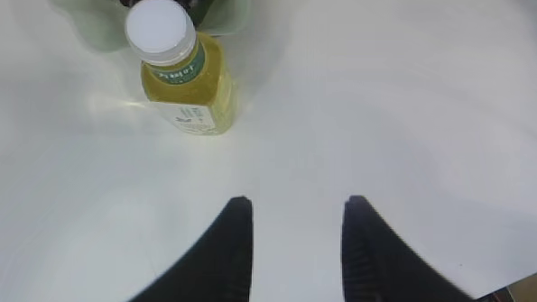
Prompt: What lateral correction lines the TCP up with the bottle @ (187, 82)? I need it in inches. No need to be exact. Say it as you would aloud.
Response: Three inches to the left.

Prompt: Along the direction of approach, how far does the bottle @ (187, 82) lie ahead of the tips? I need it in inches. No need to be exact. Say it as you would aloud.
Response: Eight inches.

